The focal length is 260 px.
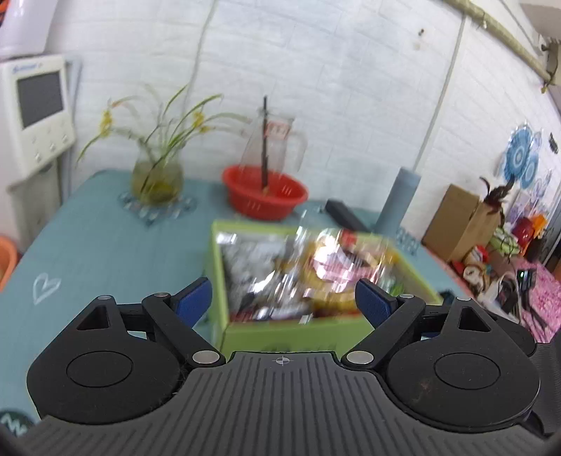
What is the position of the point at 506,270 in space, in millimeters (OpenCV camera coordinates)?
(782, 181, 670)

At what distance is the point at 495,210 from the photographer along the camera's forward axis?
68.7 centimetres

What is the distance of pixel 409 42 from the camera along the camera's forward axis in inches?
21.18

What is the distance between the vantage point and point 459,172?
0.818m

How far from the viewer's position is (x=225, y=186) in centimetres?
62.6

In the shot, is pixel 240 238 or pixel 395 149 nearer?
pixel 240 238

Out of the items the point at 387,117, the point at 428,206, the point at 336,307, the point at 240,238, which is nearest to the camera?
the point at 336,307

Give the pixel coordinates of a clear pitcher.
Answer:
(277, 140)

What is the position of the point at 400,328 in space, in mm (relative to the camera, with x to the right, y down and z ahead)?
(37, 35, 73)

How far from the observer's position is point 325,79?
0.561 meters

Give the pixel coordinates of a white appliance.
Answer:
[35, 112]

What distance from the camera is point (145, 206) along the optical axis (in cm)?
45.5

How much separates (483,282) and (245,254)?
85.8 centimetres

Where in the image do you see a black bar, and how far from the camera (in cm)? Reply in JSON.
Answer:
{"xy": [344, 214], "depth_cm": 62.4}

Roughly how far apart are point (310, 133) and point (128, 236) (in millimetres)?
476

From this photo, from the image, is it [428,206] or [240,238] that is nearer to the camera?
[240,238]

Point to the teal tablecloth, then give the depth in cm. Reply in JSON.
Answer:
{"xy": [105, 246], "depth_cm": 33.0}

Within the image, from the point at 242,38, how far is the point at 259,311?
1.768 ft

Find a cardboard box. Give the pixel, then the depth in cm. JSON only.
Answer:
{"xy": [459, 225], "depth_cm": 77.9}

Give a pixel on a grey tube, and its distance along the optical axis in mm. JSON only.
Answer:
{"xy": [400, 200], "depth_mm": 601}

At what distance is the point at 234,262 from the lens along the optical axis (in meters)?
0.284

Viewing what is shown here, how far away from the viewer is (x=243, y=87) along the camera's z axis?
53.1 centimetres

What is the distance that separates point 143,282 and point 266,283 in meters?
0.172
